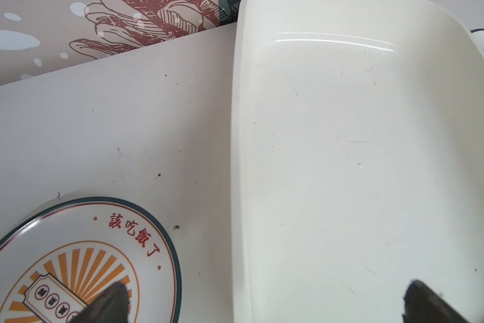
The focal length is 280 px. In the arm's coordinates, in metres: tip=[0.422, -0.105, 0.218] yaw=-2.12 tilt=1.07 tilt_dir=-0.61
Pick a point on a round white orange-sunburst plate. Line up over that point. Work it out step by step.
Round white orange-sunburst plate: at (94, 242)
Going straight down, the gripper lands at: (243, 319)
Offset right in the image ≈ -0.144 m
Offset up in the image ≈ 0.064 m
Image right, in the arm's axes = (cos(yaw), sin(yaw)) = (cos(-2.12), sin(-2.12)) = (-0.522, -0.853)
Image up, in the arm's axes = (-sin(yaw), cos(yaw)) = (0.853, -0.522)
Move = offset right × image right + offset up × image up = -0.144 × (-0.522, -0.853) + 0.064 × (0.853, -0.522) = (0.130, 0.089) m
New position = tip + move = (0.422, -0.105) + (0.130, 0.089) = (0.552, -0.016) m
Length of the move = √(0.130² + 0.089²) = 0.158 m
Lined up to begin with (within 0.02 m)? 0.158 ≥ 0.02, so no
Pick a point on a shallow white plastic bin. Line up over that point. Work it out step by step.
Shallow white plastic bin: at (396, 180)
Going straight down, the gripper lands at: (243, 319)
Offset right in the image ≈ 0.190 m
Offset up in the image ≈ 0.143 m
Image right, in the arm's axes = (cos(yaw), sin(yaw)) = (cos(-2.12), sin(-2.12)) = (-0.522, -0.853)
Image up, in the arm's axes = (-sin(yaw), cos(yaw)) = (0.853, -0.522)
Move = offset right × image right + offset up × image up = 0.190 × (-0.522, -0.853) + 0.143 × (0.853, -0.522) = (0.023, -0.237) m
New position = tip + move = (0.422, -0.105) + (0.023, -0.237) = (0.445, -0.342) m
Length of the move = √(0.023² + (-0.237)²) = 0.238 m
Lined up to begin with (within 0.02 m)? 0.238 ≥ 0.02, so no
